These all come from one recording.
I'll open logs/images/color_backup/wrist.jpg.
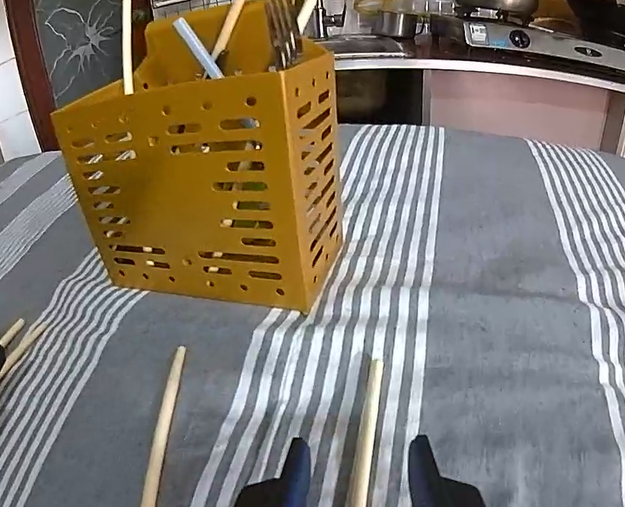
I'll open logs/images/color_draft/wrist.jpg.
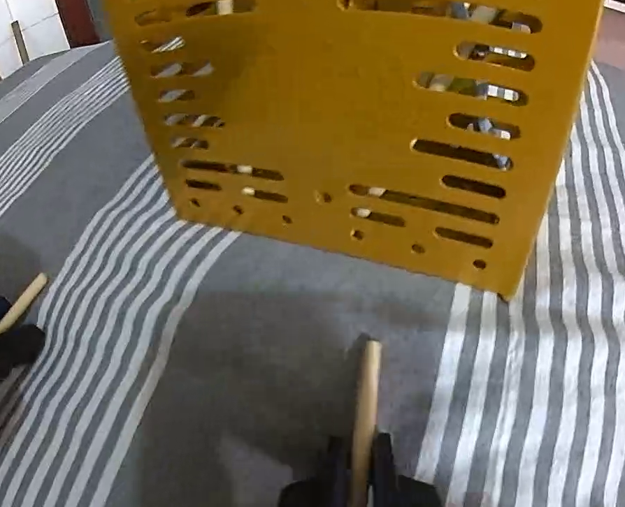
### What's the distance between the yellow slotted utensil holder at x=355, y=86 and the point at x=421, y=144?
0.026 metres

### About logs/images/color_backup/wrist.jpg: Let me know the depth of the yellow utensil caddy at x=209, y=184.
0.211 metres

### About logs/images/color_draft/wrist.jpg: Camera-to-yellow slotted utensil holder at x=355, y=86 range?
0.117 metres

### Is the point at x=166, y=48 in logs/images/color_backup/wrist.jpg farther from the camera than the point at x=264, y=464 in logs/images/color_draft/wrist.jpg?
yes

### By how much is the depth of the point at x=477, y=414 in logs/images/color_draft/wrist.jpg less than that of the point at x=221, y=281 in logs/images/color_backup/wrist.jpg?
0.131 metres

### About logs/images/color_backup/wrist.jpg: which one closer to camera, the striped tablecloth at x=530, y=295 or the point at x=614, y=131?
the striped tablecloth at x=530, y=295

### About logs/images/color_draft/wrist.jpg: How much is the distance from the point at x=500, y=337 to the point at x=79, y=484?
0.153 metres

